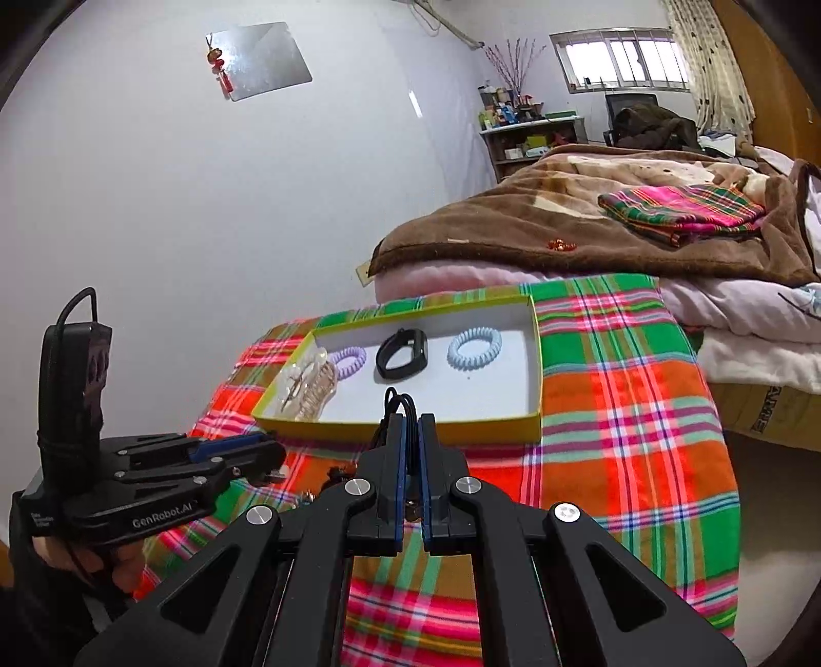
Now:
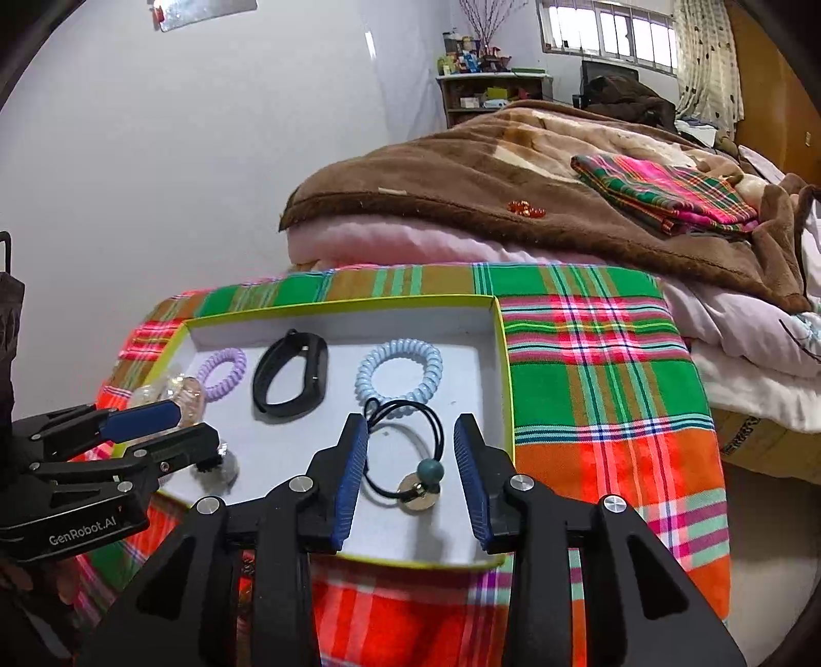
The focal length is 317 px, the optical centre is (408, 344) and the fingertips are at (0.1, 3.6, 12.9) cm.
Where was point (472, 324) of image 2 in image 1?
[519, 314]
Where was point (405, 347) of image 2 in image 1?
[477, 332]
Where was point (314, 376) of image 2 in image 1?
[421, 350]
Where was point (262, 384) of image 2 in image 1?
[383, 360]
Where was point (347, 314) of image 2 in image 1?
[438, 315]
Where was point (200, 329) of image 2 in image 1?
[324, 336]
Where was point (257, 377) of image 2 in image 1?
[379, 356]
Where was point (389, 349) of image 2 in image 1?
[468, 335]
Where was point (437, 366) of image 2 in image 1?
[498, 339]
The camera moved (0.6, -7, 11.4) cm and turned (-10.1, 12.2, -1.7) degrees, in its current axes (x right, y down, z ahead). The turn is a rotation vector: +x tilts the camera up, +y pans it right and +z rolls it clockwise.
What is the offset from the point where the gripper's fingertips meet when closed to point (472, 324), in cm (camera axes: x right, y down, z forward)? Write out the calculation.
In image 1: (519, 314)
Lens distortion: small
Without the rotation = (519, 314) rotated by (10.1, -12.2, 1.7) degrees = (451, 261)
Disparity in y = 261 - 324 = -63 px
Pixels from centre = 261 - 344 = -83 px
Depth = (focal length · move down - pixels from centre · move ahead) / disparity = (317 · (-7) - (-83) · 11.4) / (-63) = (-2219 - (-946.2)) / (-63) = -1272.8 / (-63) = 20.2 cm
Right of the camera = (x - centre x) · depth / focal length = (472 - 408) · 20.2 / 317 = 4.1 cm
Down from the camera = (y - centre y) · depth / focal length = (324 - 344) · 20.2 / 317 = -1.3 cm
From the fingertips = (right, down, depth) - fingertips = (4.1, -1.3, 20.2) - (0.1, 3.6, 12.9) = (4.0, -4.9, 7.3) cm
Is that point where the fingertips would close? no
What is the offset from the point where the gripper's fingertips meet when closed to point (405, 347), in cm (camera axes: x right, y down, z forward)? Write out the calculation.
In image 1: (477, 332)
Lens distortion: small
Without the rotation = (477, 332) rotated by (10.1, -12.2, 1.7) degrees = (410, 277)
Disparity in y = 277 - 347 = -70 px
Pixels from centre = 277 - 344 = -67 px
Depth = (focal length · move down - pixels from centre · move ahead) / disparity = (317 · (-7) - (-67) · 11.4) / (-70) = (-2219 - (-763.8)) / (-70) = -1455.2 / (-70) = 20.8 cm
Right of the camera = (x - centre x) · depth / focal length = (405 - 408) · 20.8 / 317 = -0.2 cm
Down from the camera = (y - centre y) · depth / focal length = (347 - 344) · 20.8 / 317 = 0.2 cm
From the fingertips = (right, down, depth) - fingertips = (-0.2, 0.2, 20.8) - (0.1, 3.6, 12.9) = (-0.3, -3.4, 7.9) cm
Is that point where the fingertips would close? no
